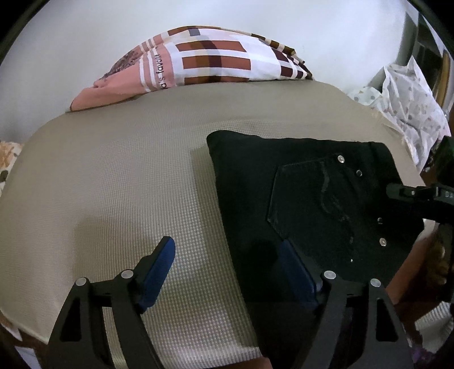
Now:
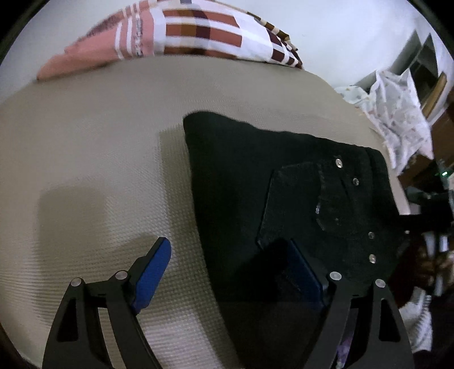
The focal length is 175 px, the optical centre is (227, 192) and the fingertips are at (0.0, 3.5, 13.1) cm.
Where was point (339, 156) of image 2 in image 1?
[341, 153]
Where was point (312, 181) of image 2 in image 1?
[315, 176]
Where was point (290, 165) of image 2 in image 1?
[293, 164]
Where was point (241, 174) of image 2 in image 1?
[251, 175]
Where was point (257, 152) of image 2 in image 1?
[263, 157]
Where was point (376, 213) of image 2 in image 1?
[383, 199]
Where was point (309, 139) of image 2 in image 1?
[311, 142]
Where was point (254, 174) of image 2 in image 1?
[261, 174]
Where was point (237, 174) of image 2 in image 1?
[247, 175]
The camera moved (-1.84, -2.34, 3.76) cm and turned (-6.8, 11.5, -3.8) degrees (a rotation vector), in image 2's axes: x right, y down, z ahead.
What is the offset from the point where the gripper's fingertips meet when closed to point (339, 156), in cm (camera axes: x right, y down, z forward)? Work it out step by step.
In image 1: (341, 153)
Lens distortion: large, but it has little effect on this depth
Without the rotation = (341, 153) rotated by (6.8, -11.5, 3.8) degrees = (301, 142)
Shift in x = 301 − 339 = -38 px
Pixels from centre = 301 − 227 = 74 px
Depth = (focal length × move right − pixels from centre × move ahead) / shift = (175 × (-1.84) − 74 × 3.76) / (-38) = (-322 − 278.24) / (-38) = -600.24 / (-38) = 15.8 cm
Right of the camera ≈ 12.1 cm
Down from the camera ≈ -3.9 cm
Offset = (right, down, depth) − fingertips = (12.1, -3.9, 15.8) − (0.0, 3.5, 13.1) = (12.1, -7.4, 2.7) cm
If I closed now, would that point be between the fingertips? no
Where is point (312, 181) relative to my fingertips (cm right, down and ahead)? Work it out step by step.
In image 1: (315, 176)
Lens distortion: small
Without the rotation = (315, 176) rotated by (6.8, -11.5, 3.8) degrees = (277, 161)
Shift in x = 277 − 312 = -35 px
Pixels from centre = 277 − 227 = 50 px
Depth = (focal length × move right − pixels from centre × move ahead) / shift = (175 × (-1.84) − 50 × 3.76) / (-35) = (-322 − 188) / (-35) = -510 / (-35) = 14.6 cm
Right of the camera ≈ 7.8 cm
Down from the camera ≈ -1.0 cm
Offset = (right, down, depth) − fingertips = (7.8, -1.0, 14.6) − (0.0, 3.5, 13.1) = (7.8, -4.5, 1.5) cm
If I closed now, would that point be between the fingertips? no
